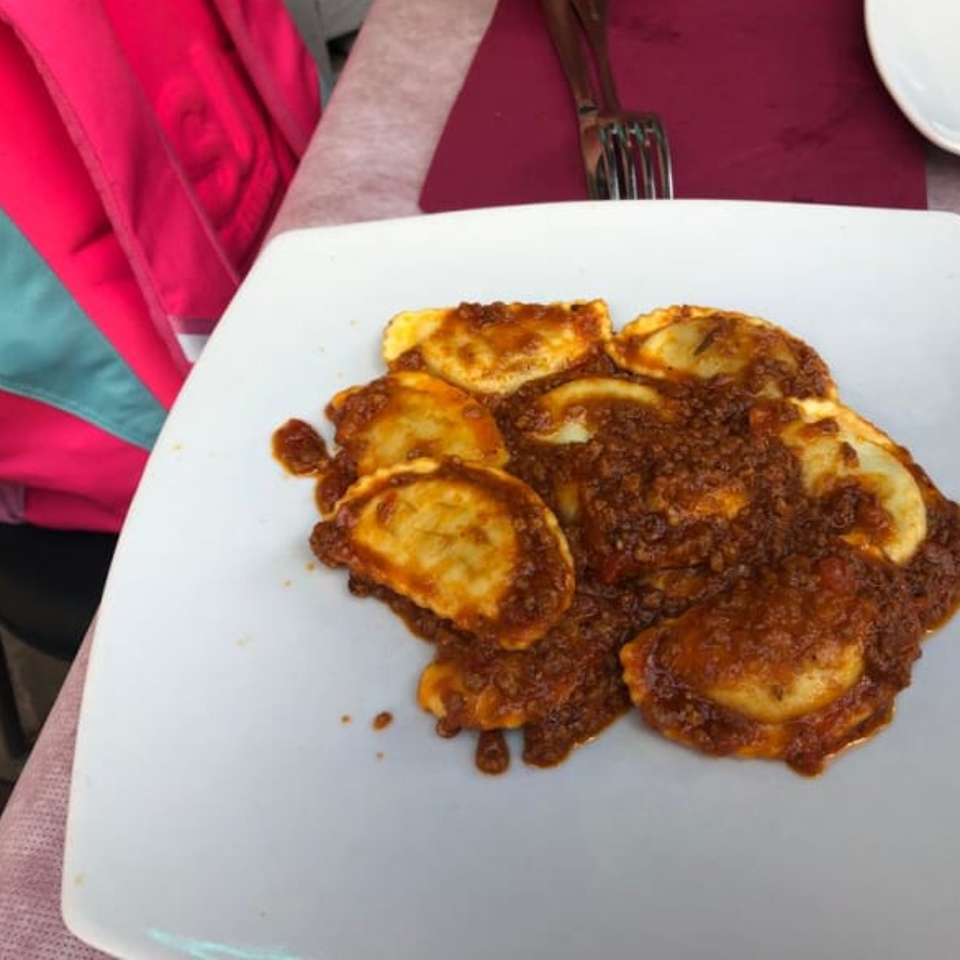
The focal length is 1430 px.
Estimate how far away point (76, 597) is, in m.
0.557
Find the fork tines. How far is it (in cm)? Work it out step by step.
Pixel: (634, 158)
Opposite edges: (623, 115), (647, 197)
Apparent size = √((647 − 623)² + (197 − 115)²) = 85 px
Real size ≈ 2.9 cm
Depth = focal length × real size / apparent size = 1430 × 2.9 / 85 = 48.8 cm
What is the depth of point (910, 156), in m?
0.491
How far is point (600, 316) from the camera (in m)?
0.438
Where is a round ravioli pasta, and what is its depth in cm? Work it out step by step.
Pixel: (456, 547)
Opposite edges: (338, 502), (574, 590)
Apparent size = √((574 − 338)² + (590 − 502)²) = 252 px
Real size ≈ 6.9 cm
Depth = focal length × real size / apparent size = 1430 × 6.9 / 252 = 39.2 cm
